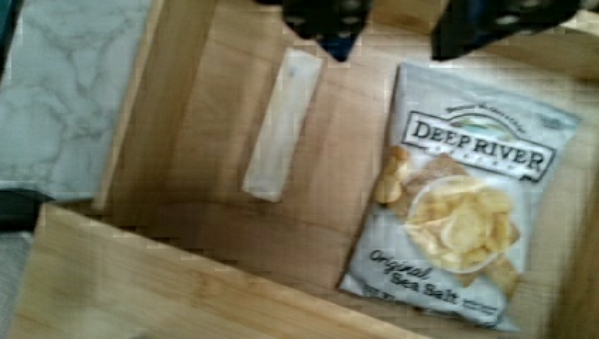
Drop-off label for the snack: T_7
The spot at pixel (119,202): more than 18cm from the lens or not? Yes
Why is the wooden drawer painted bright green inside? The drawer isn't green inside; it's a plain light brown wood color.
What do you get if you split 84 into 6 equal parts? 14 in each part
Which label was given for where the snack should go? The snack should go to T_7.
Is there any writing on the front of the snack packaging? Yes, there is
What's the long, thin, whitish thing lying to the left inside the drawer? A slim wrapped bar or packet
